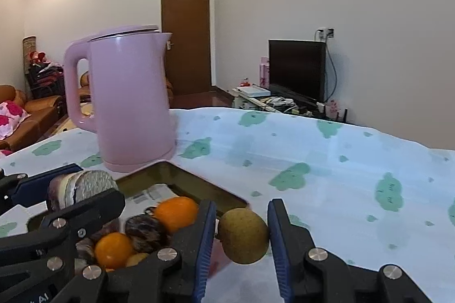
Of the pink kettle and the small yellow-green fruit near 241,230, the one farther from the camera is the pink kettle.
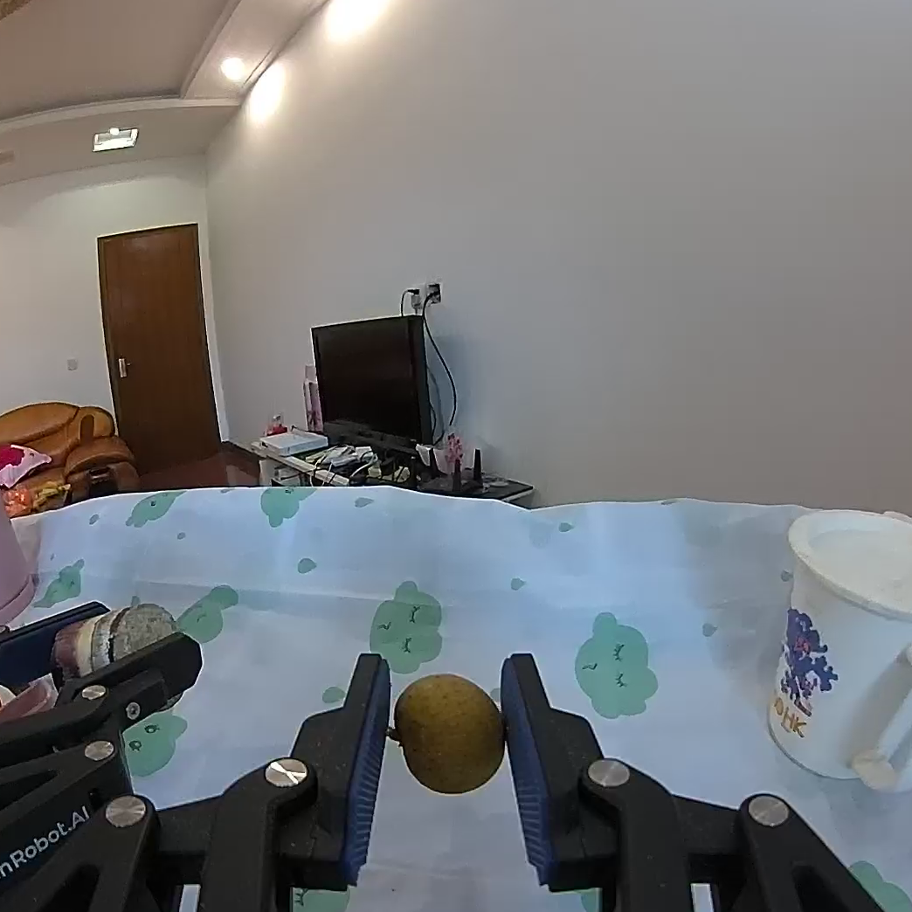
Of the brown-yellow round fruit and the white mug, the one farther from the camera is the white mug.
